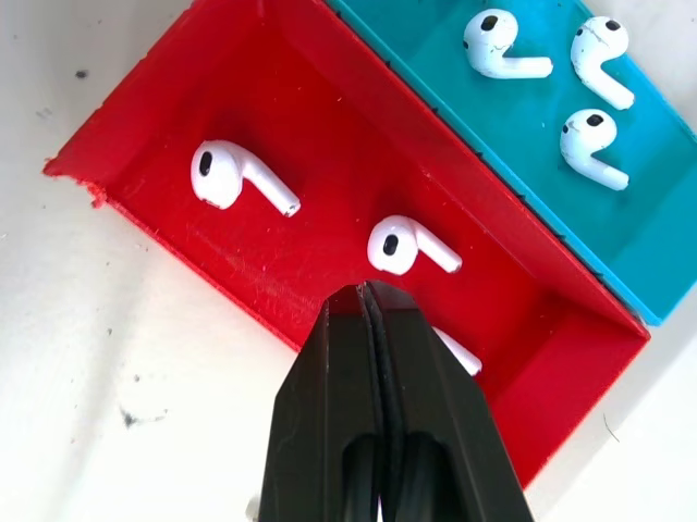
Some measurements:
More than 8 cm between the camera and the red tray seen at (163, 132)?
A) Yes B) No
A) Yes

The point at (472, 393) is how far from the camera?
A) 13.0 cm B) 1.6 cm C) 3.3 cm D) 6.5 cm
D) 6.5 cm

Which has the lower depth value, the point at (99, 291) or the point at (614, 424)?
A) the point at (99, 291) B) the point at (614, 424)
A) the point at (99, 291)

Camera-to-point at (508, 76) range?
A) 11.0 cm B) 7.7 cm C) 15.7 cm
C) 15.7 cm

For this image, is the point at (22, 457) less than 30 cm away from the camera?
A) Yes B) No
A) Yes

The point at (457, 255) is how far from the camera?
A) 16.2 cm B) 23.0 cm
A) 16.2 cm

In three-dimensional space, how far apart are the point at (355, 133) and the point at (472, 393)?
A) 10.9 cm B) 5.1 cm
A) 10.9 cm

